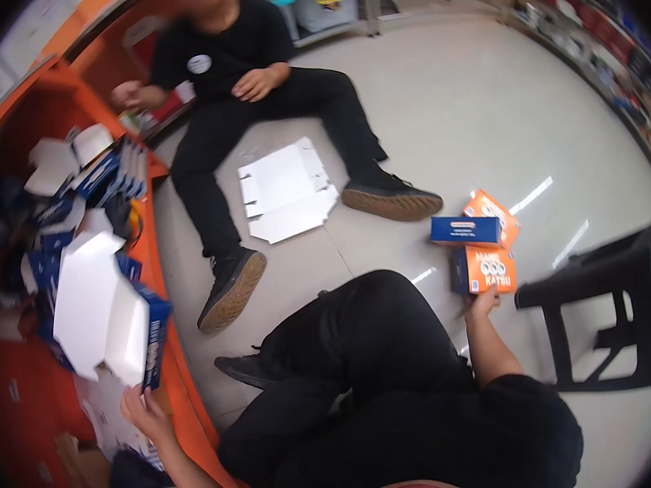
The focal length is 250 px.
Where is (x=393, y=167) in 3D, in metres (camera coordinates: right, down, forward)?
(0.460, -0.522, 1.617)

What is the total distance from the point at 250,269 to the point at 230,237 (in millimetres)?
153

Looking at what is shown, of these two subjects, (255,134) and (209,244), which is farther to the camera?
(255,134)

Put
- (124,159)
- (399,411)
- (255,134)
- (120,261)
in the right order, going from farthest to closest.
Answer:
(255,134), (124,159), (120,261), (399,411)

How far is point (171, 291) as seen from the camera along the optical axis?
77.4 centimetres

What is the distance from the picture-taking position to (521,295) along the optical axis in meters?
0.542

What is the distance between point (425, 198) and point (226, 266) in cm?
55.9

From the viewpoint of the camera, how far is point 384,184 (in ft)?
2.211

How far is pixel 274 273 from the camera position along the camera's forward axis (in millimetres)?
706

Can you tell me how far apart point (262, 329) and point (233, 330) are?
3.73 inches

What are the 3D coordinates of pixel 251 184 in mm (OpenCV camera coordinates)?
(-259, -208, 837)

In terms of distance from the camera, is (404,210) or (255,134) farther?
(255,134)

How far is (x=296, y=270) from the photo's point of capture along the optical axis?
2.284ft

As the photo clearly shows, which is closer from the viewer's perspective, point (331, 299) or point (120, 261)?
point (331, 299)

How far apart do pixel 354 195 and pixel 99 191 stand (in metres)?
0.837

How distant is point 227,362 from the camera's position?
1.867 feet

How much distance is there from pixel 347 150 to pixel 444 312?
560 millimetres

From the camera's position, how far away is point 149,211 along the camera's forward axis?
2.248ft

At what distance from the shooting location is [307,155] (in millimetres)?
836

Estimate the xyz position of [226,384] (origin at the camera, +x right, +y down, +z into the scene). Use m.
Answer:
(-0.302, 0.423, 0.630)

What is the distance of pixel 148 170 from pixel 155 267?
17.53 inches

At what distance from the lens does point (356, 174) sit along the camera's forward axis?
731 millimetres

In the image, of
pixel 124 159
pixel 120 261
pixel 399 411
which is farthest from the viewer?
pixel 124 159
